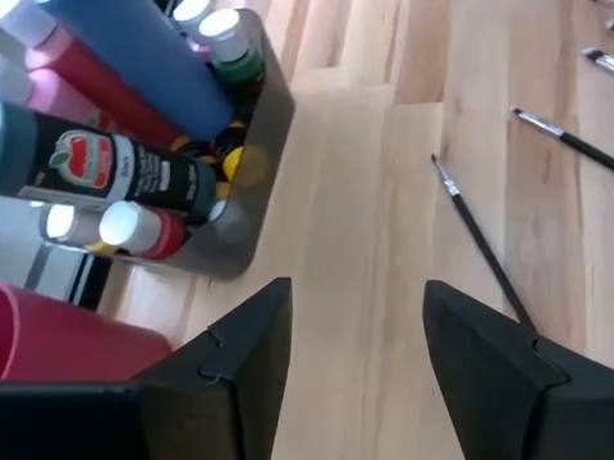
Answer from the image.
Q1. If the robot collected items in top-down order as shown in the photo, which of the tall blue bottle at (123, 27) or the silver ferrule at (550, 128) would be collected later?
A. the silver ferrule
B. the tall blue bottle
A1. A. the silver ferrule

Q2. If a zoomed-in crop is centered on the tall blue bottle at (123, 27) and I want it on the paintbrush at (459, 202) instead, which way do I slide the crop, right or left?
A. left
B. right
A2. B. right

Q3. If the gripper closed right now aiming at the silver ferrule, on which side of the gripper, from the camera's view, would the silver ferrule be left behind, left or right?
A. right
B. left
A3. A. right

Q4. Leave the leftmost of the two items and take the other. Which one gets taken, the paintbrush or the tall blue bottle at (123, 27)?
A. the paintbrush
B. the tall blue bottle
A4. A. the paintbrush

